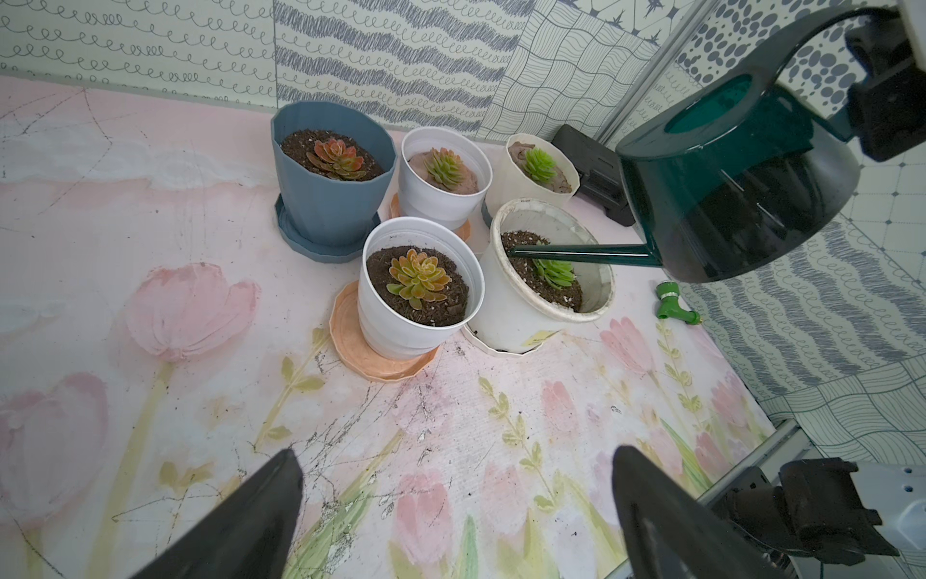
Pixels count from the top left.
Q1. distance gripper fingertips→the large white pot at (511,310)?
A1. around 28.0 cm

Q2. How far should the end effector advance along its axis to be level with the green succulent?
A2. around 30.1 cm

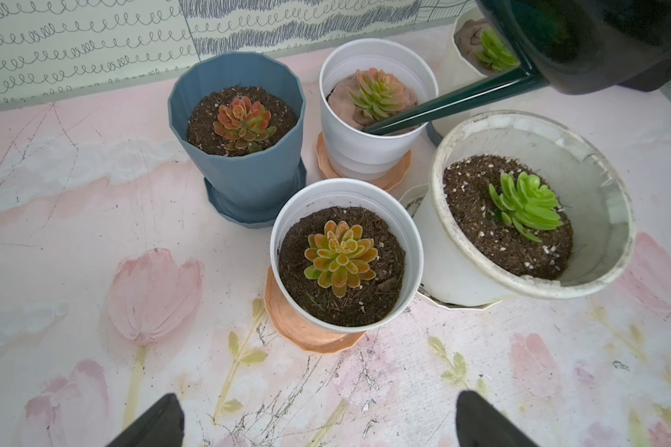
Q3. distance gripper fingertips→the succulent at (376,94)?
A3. around 30.0 cm

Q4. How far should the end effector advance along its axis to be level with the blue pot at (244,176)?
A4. around 22.0 cm

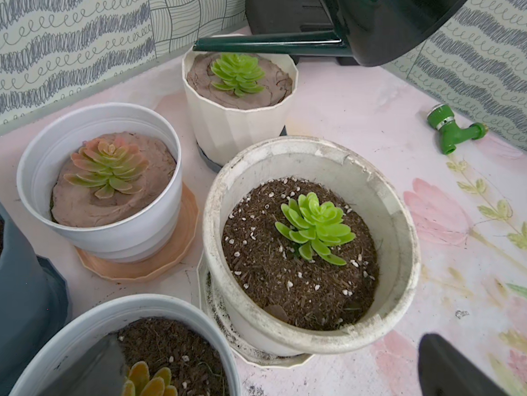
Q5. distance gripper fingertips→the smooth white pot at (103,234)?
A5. around 18.8 cm

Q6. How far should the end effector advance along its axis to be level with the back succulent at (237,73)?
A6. around 30.4 cm

